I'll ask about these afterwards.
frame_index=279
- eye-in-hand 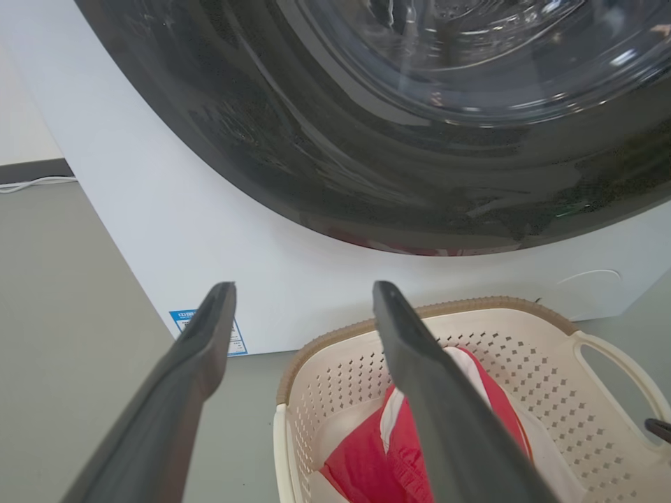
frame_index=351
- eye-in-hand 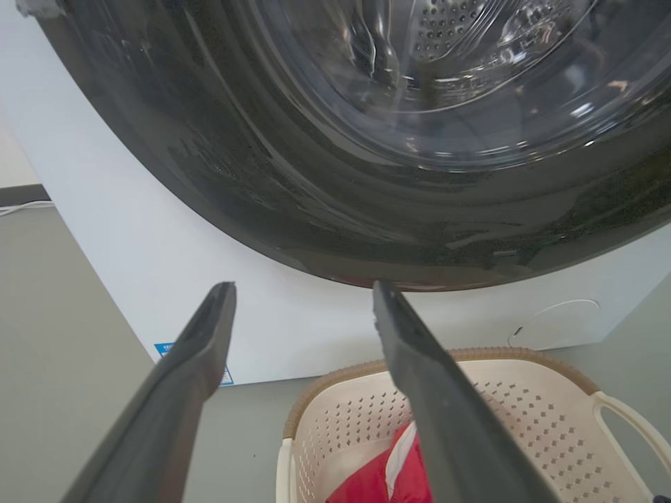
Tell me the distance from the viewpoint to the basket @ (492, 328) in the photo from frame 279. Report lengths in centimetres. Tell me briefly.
Roughly 38.1 cm from the viewpoint.
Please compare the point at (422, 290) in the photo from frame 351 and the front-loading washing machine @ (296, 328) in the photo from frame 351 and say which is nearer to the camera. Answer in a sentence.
I'd say the point at (422, 290) in the photo from frame 351.
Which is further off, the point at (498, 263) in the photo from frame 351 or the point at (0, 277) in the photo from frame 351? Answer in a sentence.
The farther one is the point at (0, 277) in the photo from frame 351.
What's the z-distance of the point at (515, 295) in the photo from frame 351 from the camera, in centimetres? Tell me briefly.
Roughly 40.5 cm from the viewpoint.
